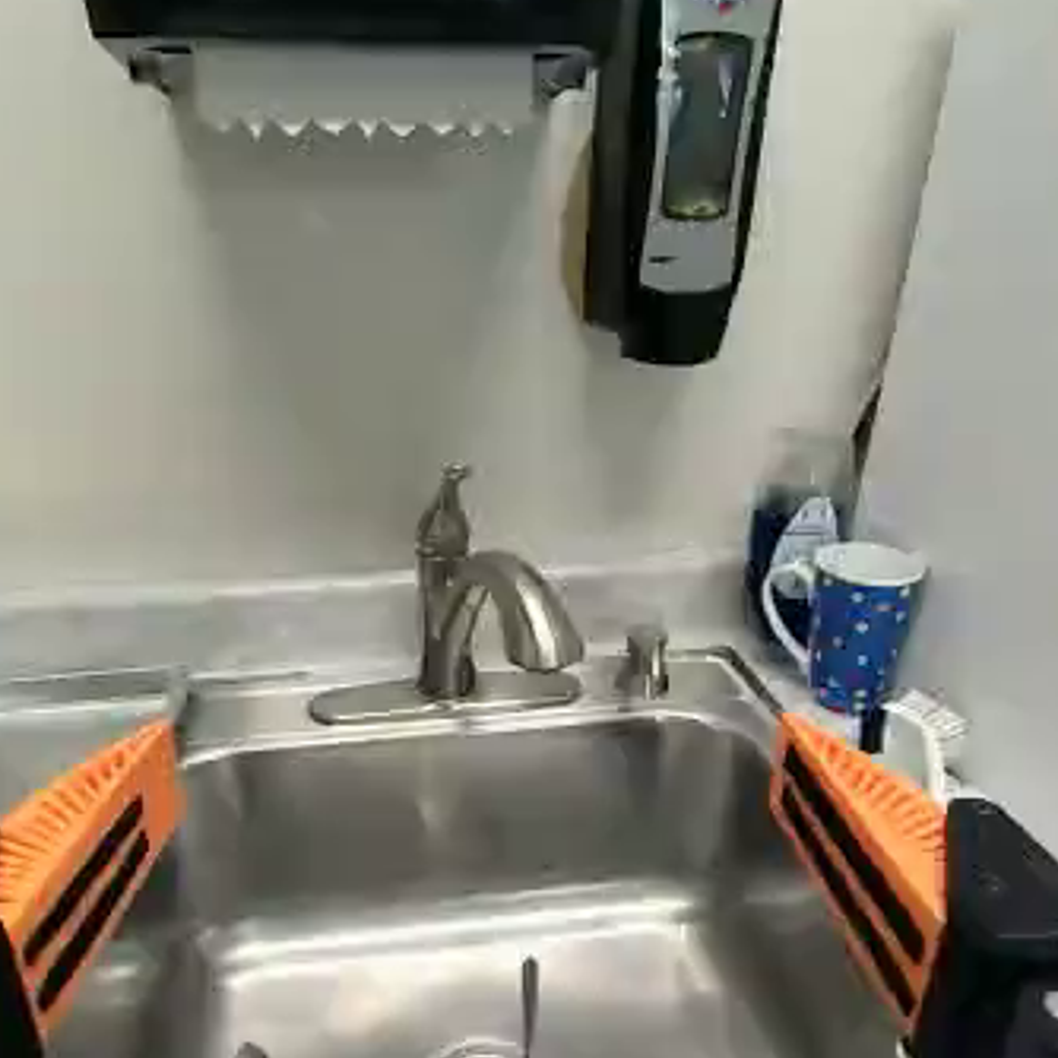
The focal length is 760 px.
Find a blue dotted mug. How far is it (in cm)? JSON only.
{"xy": [860, 584], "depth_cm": 64.0}
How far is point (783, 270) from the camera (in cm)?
71.1
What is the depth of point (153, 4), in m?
0.394
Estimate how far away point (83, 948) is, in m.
0.140
